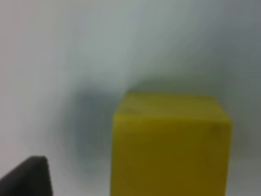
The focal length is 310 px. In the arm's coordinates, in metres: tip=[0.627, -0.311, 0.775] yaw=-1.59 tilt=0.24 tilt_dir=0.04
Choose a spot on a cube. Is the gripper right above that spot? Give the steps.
Cube: pixel (170, 153)
Where the gripper would land: (161, 170)
Gap right in the picture ≈ 0.003 m
Gap up in the picture ≈ 0.009 m
Picture right, in the arm's axes = (cos(yaw), sin(yaw)) = (cos(-1.59), sin(-1.59)) = (-0.019, -1.000)
Picture up, in the arm's axes = (-sin(yaw), cos(yaw)) = (1.000, -0.019)
Move = gap right · picture right + gap up · picture up = 0.003 · (-0.019, -1.000) + 0.009 · (1.000, -0.019) = (0.009, -0.003) m
Target = tip + move = (0.627, -0.311) + (0.009, -0.003) = (0.636, -0.314) m
Length of the move = √(0.009² + (-0.003)²) = 0.009 m
Lined up (within 0.02 m)? 0.009 < 0.02, so yes
